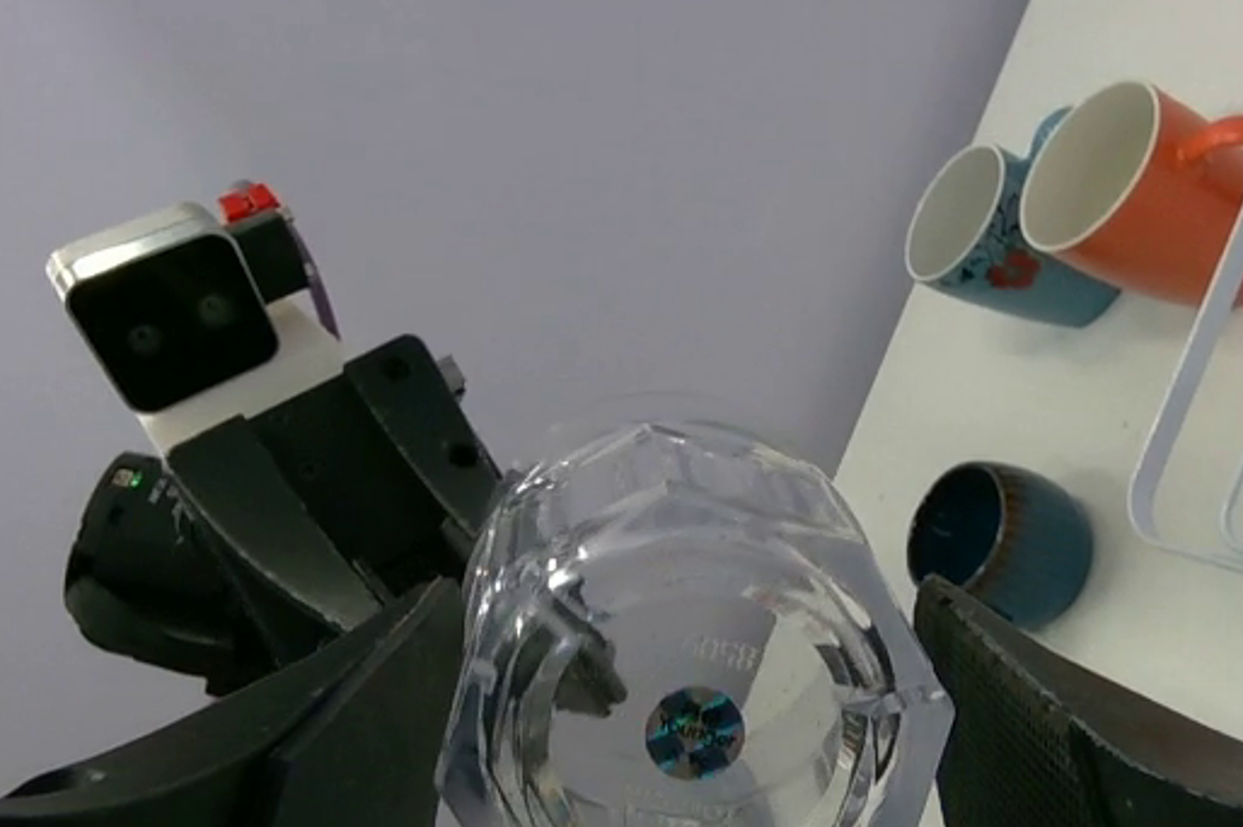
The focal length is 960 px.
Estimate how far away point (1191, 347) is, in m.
0.312
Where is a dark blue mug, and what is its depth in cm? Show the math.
Position in the image: (999, 533)
Edge pixels: (920, 505), (1086, 574)
Size in the image = sqrt((1086 - 920)^2 + (574 - 505)^2) = 180 px
True size ≈ 9.3 cm
Depth = focal length * true size / size in the image = 960 * 9.3 / 180 = 49.6 cm
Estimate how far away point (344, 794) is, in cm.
9.7
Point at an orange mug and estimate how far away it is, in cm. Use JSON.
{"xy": [1140, 184], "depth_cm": 38.7}
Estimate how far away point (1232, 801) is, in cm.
6.2
